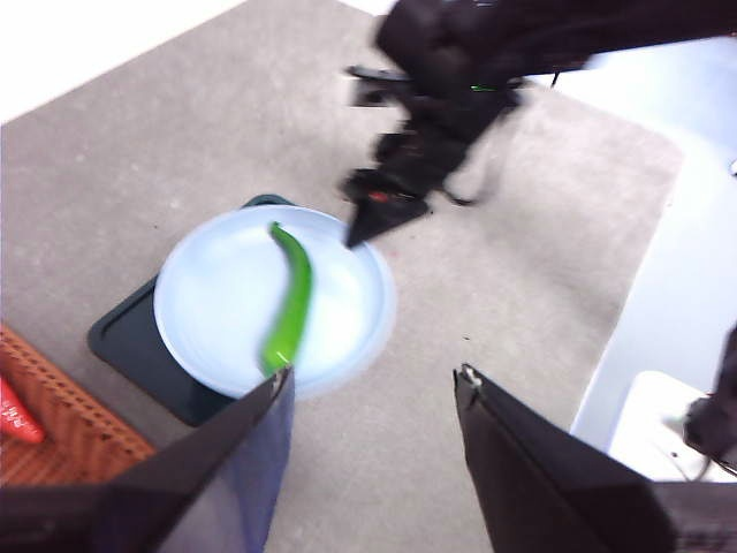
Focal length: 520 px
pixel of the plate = column 219, row 300
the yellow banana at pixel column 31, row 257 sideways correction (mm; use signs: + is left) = Not in the image
